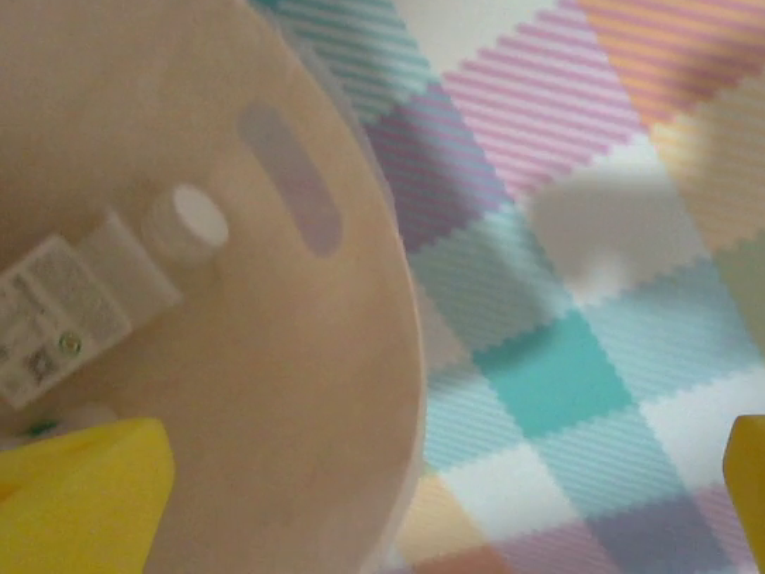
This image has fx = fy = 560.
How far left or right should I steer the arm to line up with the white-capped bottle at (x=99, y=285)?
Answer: Left by 176mm.
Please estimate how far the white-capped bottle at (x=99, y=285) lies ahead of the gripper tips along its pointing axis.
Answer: 173mm.
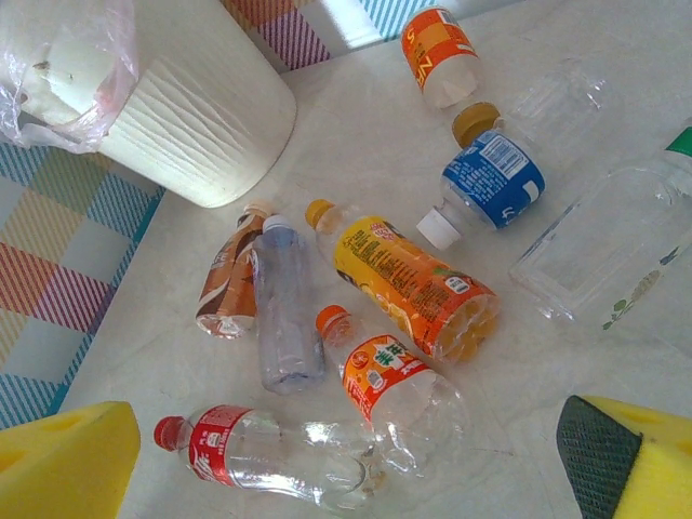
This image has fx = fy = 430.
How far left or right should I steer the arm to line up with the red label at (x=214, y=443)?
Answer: Left by 102mm.
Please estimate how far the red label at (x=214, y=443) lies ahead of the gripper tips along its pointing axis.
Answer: 167mm.
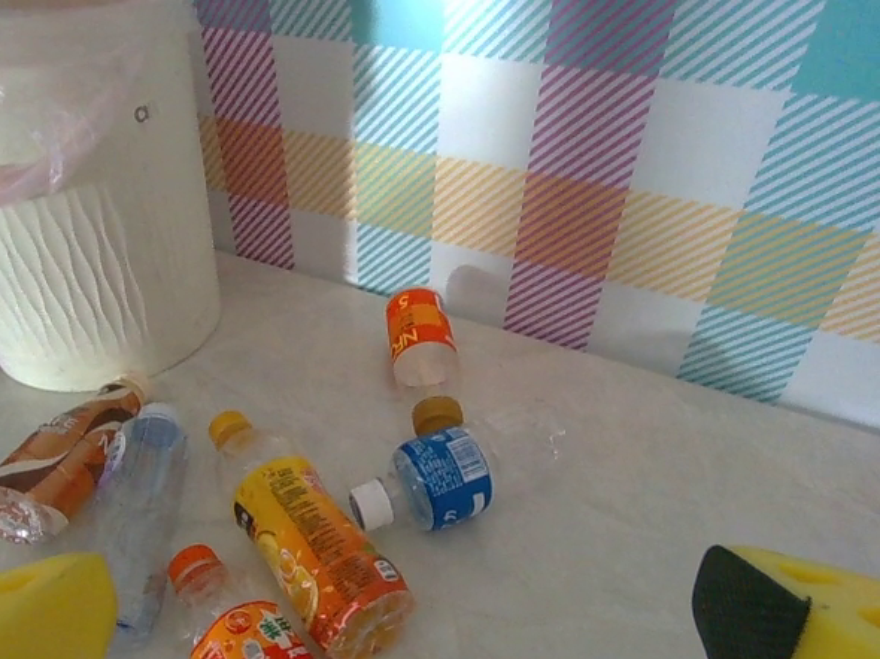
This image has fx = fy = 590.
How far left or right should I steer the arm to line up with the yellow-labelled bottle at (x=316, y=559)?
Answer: Left by 47mm.
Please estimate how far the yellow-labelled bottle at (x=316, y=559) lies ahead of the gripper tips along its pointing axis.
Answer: 181mm.
